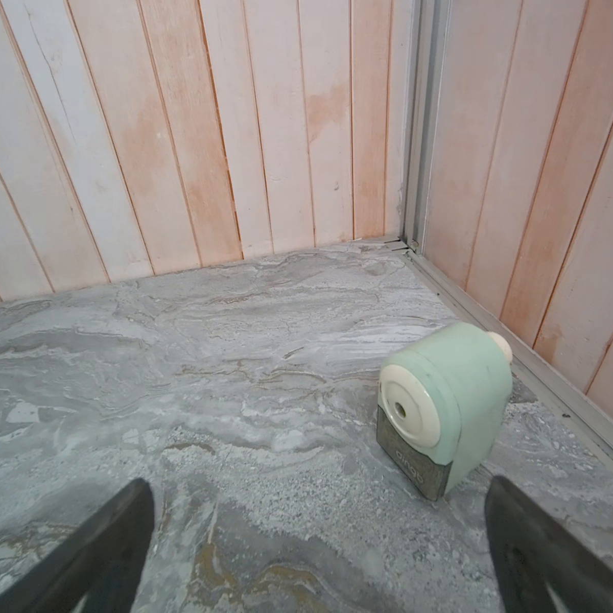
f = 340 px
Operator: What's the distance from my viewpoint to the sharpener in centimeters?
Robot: That's 17.9 centimetres.
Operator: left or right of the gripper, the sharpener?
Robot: Hmm, right.
